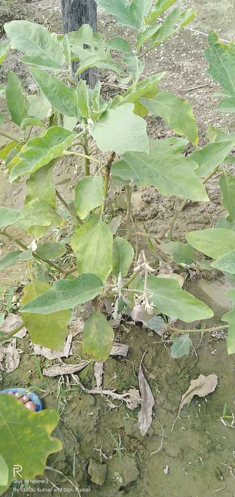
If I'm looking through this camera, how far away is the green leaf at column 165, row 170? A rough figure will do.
90 centimetres
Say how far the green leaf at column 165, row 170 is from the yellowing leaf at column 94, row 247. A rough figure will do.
17 centimetres
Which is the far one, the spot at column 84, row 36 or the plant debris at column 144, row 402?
the plant debris at column 144, row 402
